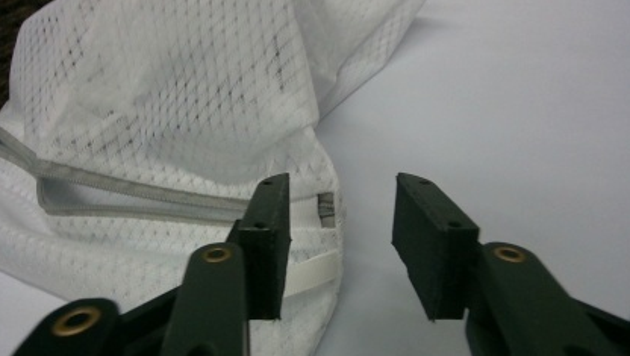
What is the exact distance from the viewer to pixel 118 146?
19.1 cm

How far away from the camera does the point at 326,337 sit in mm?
119

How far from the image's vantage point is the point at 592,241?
0.420 ft

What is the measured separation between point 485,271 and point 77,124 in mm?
220

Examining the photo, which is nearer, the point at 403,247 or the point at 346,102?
the point at 403,247

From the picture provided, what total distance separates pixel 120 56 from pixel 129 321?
0.577 feet

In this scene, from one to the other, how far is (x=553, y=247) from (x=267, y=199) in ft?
0.39

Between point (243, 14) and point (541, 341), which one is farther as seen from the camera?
point (243, 14)

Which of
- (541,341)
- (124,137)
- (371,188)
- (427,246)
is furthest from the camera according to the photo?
(124,137)

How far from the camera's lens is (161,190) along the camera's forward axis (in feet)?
0.61

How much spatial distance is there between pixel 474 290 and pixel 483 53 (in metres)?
0.20

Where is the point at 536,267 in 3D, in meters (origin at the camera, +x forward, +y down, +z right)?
(0.064, 0.018, 0.044)

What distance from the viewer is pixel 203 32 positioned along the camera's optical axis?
17.3 centimetres

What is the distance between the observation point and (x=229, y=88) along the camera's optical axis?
17.7 cm

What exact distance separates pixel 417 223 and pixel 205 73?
0.474ft

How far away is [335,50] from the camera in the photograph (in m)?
0.22

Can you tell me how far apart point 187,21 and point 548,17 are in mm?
250

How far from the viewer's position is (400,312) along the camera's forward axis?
0.12m

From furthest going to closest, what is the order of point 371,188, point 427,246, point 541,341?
point 371,188 > point 427,246 > point 541,341

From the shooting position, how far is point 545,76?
7.75 inches

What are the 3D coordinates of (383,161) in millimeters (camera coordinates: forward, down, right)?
(171, -9, 36)

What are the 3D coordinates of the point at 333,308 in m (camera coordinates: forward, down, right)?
(0.126, 0.050, 0.007)

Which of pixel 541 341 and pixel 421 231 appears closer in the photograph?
pixel 541 341
